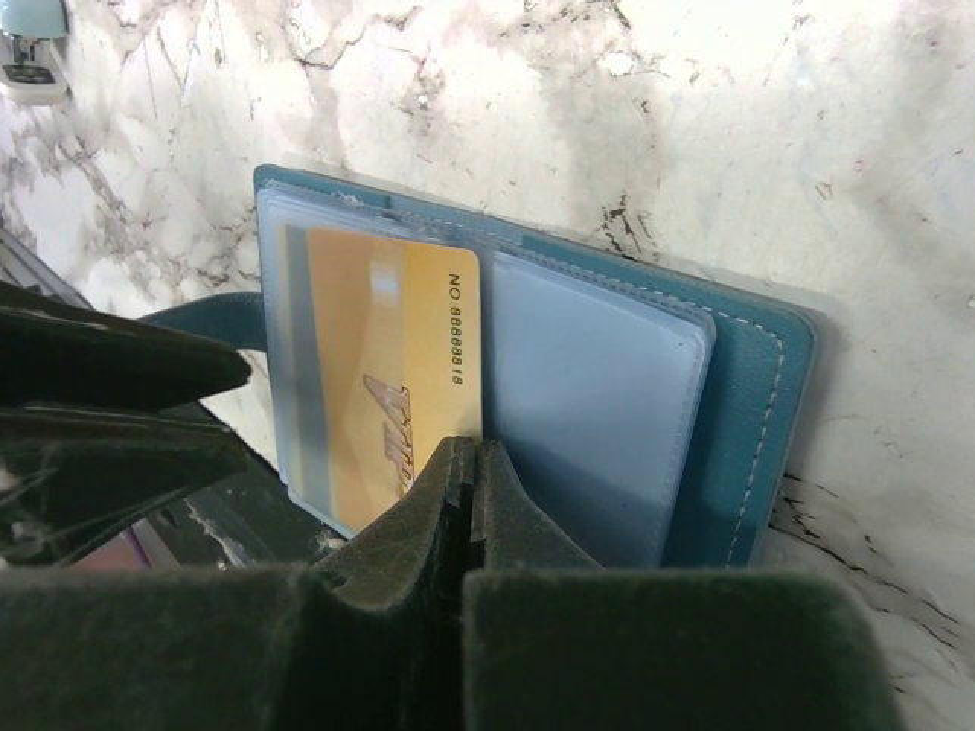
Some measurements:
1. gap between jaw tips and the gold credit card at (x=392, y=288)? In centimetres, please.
4.4 cm
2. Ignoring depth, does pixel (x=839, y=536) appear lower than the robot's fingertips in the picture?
yes
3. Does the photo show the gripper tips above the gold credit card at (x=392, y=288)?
no
